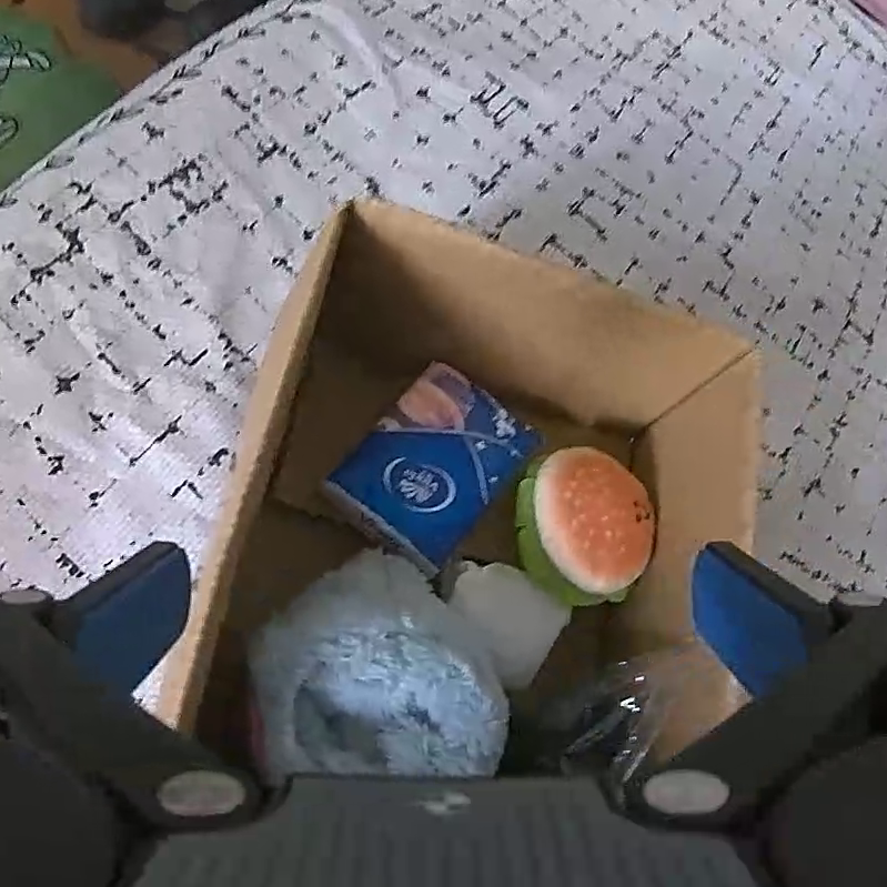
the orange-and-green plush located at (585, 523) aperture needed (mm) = 51
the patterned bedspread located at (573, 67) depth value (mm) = 473
